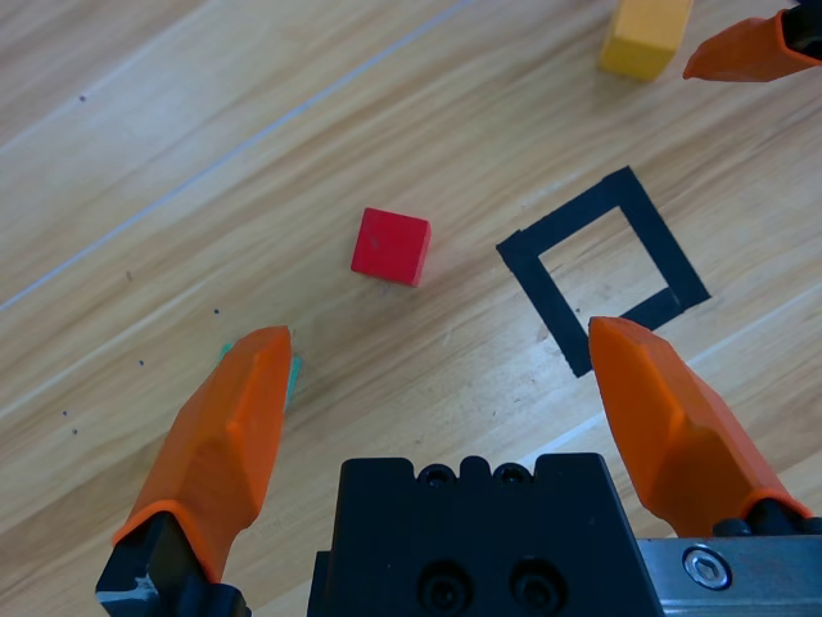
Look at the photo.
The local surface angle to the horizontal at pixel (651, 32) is 2°.
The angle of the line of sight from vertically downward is 5°.
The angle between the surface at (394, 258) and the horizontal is 1°.
